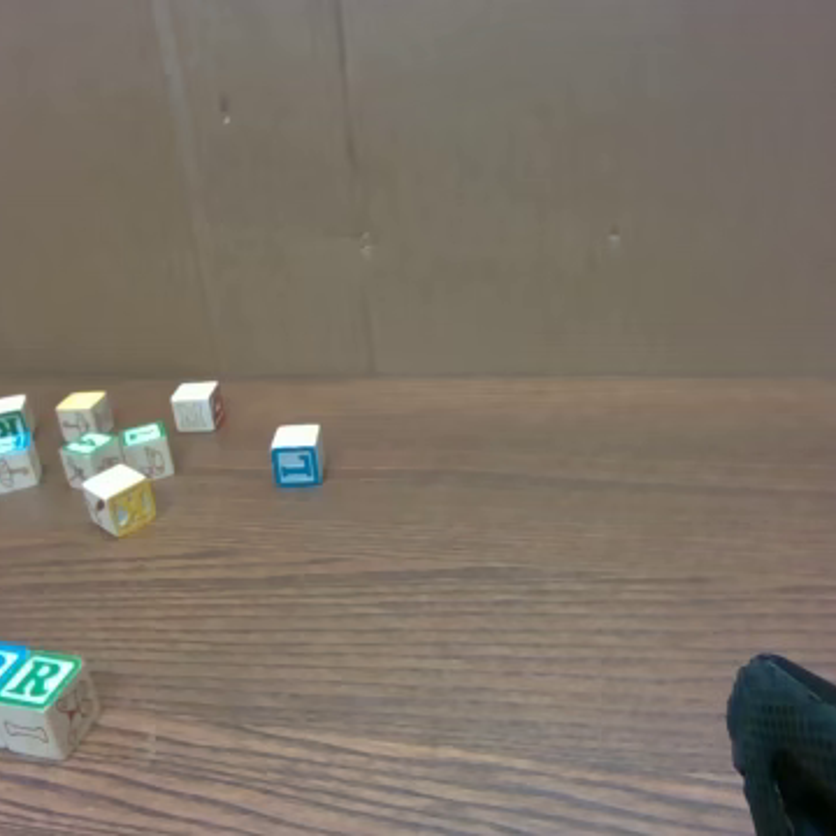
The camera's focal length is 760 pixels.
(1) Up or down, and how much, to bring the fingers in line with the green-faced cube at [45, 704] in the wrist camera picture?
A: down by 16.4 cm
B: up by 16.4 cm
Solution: A
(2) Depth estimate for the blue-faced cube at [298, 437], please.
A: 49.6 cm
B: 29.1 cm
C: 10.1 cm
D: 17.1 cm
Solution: A
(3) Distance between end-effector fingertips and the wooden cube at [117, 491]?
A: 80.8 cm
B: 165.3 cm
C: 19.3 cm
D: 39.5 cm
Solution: D
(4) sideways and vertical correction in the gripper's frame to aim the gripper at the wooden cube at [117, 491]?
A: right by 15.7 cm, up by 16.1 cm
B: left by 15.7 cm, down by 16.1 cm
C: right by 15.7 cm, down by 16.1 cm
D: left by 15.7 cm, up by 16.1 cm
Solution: B
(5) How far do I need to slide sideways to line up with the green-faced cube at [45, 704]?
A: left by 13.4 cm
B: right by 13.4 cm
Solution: A
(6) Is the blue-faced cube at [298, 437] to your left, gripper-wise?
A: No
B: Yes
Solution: B
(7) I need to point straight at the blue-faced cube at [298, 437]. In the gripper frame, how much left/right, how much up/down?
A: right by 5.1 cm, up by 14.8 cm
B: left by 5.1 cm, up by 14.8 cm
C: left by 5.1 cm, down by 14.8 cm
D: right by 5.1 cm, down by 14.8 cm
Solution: C
